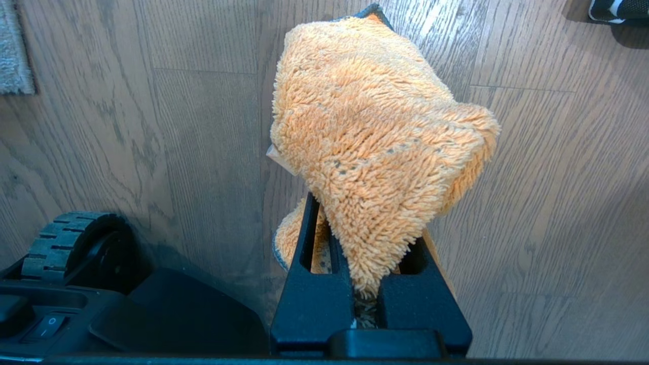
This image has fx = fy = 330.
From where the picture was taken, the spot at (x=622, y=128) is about 39.8 centimeters away.
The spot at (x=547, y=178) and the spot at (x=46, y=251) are 62.0 centimeters apart.
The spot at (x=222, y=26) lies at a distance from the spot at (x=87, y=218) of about 28.8 centimeters.
